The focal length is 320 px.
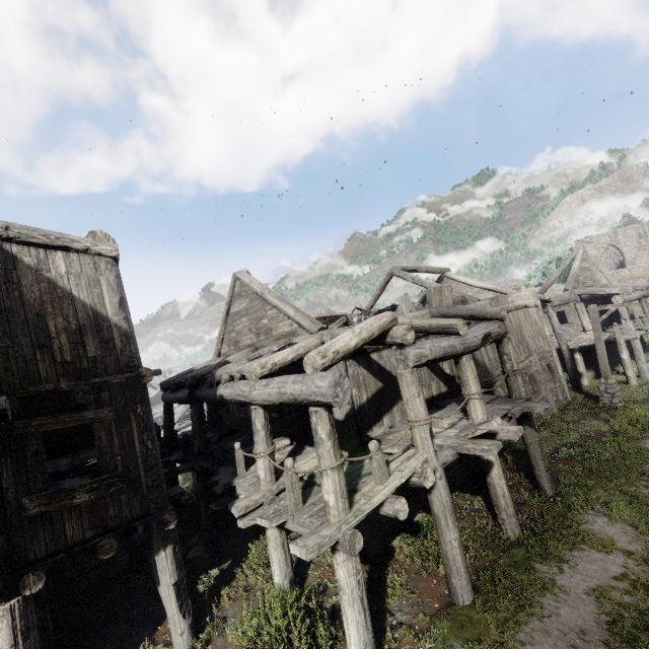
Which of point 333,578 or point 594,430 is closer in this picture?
point 333,578

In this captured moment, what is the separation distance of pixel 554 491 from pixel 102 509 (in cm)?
1097

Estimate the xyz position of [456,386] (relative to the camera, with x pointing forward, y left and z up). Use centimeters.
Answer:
(1131, -461, -217)

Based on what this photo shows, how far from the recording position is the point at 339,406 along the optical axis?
5.25m

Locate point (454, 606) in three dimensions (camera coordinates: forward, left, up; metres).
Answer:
(6.08, -2.44, -5.29)

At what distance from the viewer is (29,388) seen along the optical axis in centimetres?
538

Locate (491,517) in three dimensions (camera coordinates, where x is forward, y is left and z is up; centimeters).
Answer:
(831, -427, -495)

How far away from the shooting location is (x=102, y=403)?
6.07 metres

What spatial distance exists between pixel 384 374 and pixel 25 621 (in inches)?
327

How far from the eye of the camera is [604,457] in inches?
404

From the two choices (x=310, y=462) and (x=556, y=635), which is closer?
(x=556, y=635)

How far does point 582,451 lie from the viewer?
11016 mm

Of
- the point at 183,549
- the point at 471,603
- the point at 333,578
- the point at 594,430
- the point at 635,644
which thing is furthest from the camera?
the point at 594,430

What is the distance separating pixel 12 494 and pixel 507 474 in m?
12.1

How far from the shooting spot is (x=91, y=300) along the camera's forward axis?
6.21 meters

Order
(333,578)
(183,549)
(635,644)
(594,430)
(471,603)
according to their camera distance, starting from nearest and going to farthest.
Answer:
(635,644) < (471,603) < (333,578) < (183,549) < (594,430)

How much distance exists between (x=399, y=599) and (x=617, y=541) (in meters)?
4.69

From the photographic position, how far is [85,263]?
6270 mm

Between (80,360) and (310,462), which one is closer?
(80,360)

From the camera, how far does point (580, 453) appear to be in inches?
430

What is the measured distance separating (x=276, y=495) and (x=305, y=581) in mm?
2359

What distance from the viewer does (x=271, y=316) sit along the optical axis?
1093cm

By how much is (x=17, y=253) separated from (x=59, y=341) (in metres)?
1.70
